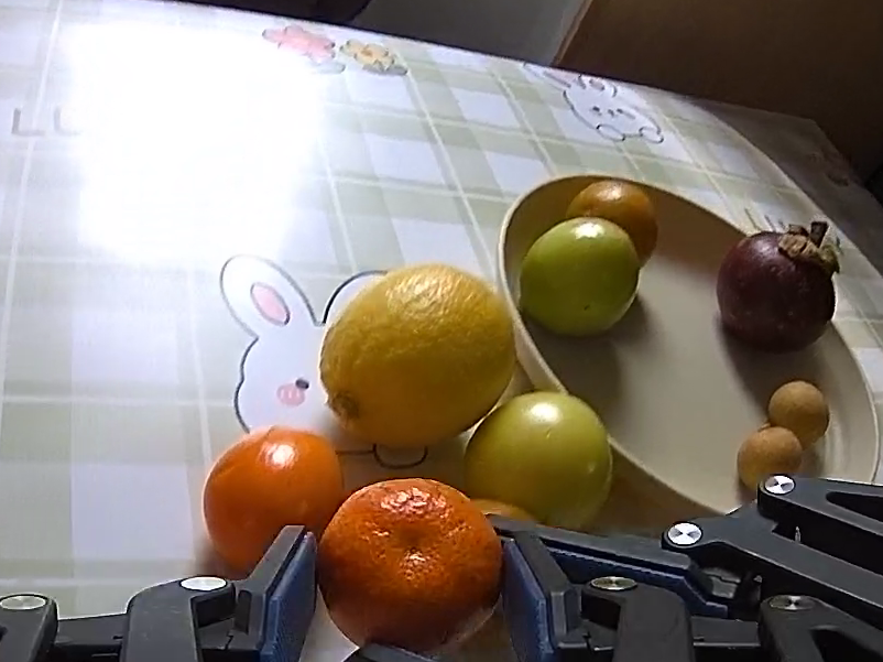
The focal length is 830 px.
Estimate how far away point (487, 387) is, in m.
0.249
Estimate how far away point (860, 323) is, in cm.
44.2
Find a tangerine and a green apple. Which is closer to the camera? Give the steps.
Tangerine: pixel (271, 481), depth ≈ 20.9 cm
Green apple: pixel (541, 456), depth ≈ 23.8 cm
Compare the depths: 20.9 < 23.8
Answer: tangerine
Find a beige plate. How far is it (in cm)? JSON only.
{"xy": [675, 391], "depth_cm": 33.2}
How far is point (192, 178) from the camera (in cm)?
32.5
